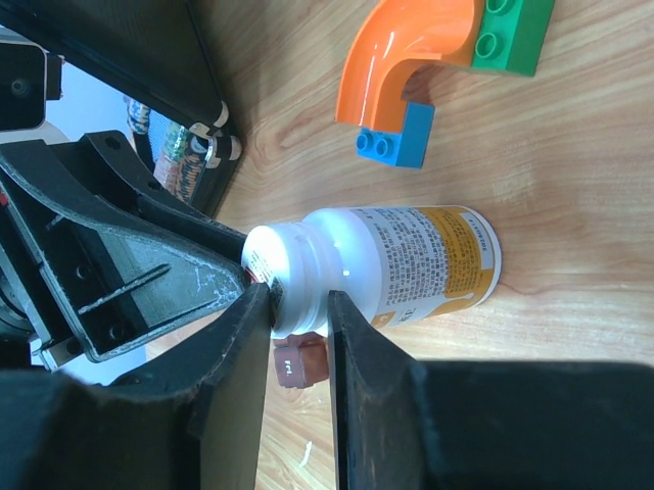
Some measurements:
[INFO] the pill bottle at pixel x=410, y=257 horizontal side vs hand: right
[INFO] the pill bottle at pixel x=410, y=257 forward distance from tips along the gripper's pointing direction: 0.02 m
